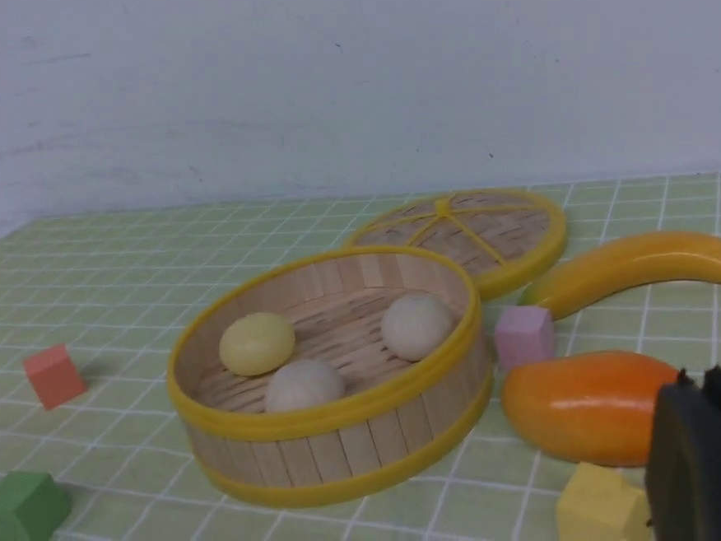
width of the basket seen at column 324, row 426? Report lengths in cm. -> Looks like 20.4 centimetres.
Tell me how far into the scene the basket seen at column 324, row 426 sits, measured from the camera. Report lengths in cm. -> 43.9 centimetres from the camera.
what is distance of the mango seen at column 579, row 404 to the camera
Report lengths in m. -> That's 0.426 metres.
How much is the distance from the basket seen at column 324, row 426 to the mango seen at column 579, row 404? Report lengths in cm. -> The distance is about 14.8 centimetres.
